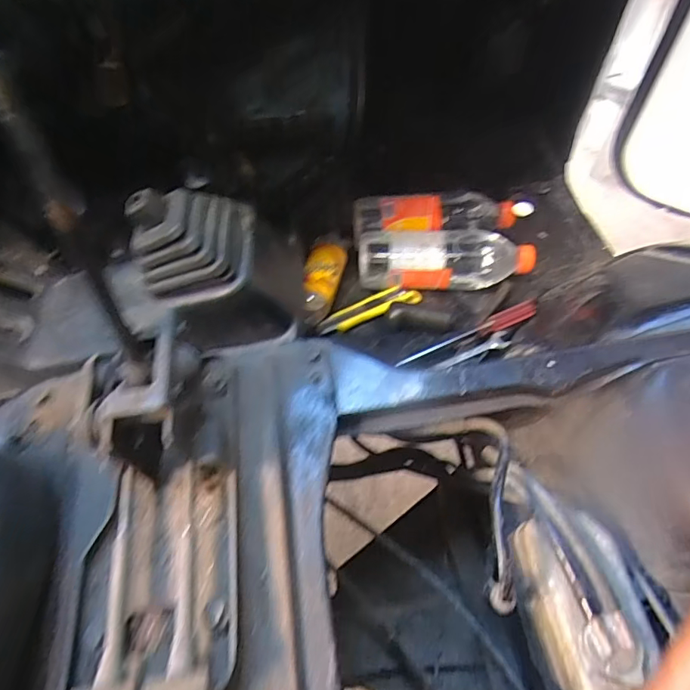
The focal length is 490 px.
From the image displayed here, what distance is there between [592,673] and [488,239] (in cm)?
51.6

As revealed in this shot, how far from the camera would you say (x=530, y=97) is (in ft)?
2.834

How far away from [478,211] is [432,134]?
1.066 feet

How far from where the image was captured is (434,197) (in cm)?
74.1

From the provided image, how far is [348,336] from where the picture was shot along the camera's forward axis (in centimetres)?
69.9

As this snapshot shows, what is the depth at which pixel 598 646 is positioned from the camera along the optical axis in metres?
0.381

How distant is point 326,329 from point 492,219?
1.030 ft

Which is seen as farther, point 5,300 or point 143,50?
point 5,300

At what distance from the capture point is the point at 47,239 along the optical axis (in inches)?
28.75

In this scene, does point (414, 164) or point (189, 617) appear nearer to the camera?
point (189, 617)

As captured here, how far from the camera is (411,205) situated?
73.4 cm

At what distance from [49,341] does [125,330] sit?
398 millimetres

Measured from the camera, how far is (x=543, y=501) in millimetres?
435

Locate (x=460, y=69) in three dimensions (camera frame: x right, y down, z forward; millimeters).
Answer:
(193, -461, 788)

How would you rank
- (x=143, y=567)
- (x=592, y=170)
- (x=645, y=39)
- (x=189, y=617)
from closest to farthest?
(x=189, y=617), (x=143, y=567), (x=645, y=39), (x=592, y=170)

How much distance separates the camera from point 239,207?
1.761ft

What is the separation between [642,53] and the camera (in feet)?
2.452

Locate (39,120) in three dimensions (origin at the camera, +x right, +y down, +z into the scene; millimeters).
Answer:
(-397, -294, 632)

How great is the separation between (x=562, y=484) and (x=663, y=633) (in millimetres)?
161

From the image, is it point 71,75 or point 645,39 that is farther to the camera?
point 645,39

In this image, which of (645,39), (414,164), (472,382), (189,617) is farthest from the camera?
(414,164)

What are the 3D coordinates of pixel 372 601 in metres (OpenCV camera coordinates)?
(0.036, 0.317, 0.632)

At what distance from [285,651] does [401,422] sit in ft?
0.596
